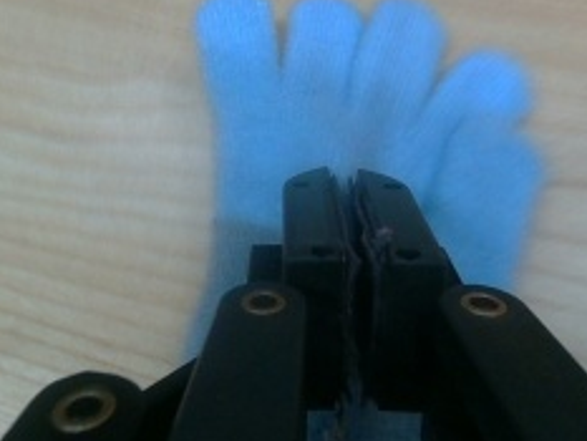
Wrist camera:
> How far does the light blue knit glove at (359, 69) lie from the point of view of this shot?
Close to 4.9in.
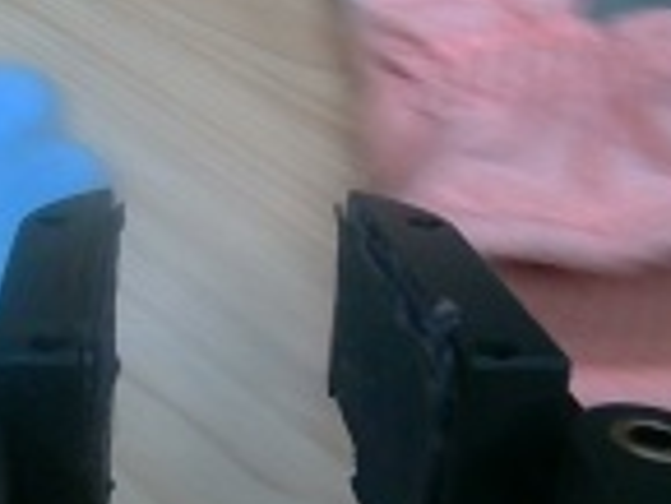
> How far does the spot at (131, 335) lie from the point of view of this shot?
Close to 7.6in.
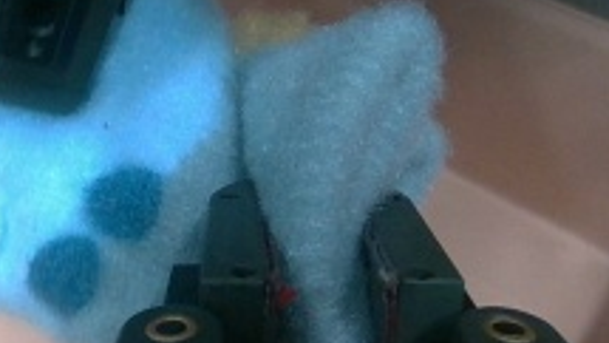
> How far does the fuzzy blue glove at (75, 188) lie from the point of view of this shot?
Close to 3.4in.
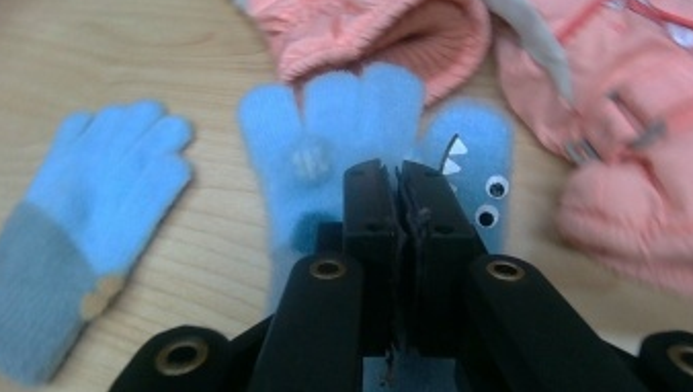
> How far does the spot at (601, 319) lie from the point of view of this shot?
Close to 6.2in.
